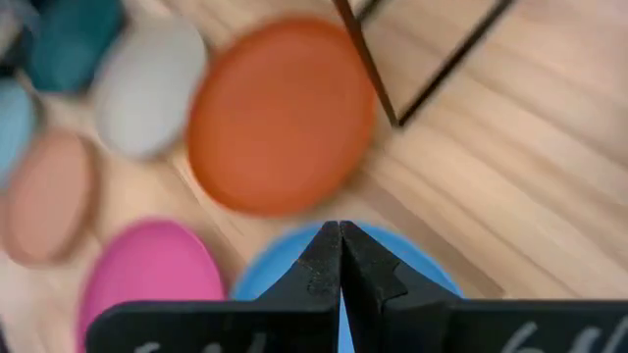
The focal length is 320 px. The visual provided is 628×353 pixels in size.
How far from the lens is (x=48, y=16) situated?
0.506m

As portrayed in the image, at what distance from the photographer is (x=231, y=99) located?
0.332 metres

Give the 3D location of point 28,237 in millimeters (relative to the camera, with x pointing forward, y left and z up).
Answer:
(428, 386, -80)

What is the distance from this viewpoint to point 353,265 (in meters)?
0.078

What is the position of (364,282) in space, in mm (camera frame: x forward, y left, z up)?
(69, -11, -23)

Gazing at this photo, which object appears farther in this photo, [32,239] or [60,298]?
[32,239]

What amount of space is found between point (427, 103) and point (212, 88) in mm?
218

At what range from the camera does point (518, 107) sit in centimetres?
23.8

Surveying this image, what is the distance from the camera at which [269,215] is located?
27.1 centimetres

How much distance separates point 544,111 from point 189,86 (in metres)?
0.349

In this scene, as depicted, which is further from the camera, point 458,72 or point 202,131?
point 202,131

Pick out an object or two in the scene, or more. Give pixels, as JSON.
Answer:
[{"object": "blue plate", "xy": [275, 270]}]

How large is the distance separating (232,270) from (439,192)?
197 mm

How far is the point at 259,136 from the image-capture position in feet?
1.013

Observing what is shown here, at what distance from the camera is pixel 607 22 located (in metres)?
0.227

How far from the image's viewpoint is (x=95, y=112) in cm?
41.6

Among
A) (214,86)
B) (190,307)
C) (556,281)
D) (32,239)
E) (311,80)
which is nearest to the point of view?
(190,307)

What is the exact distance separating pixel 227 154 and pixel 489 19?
260 millimetres
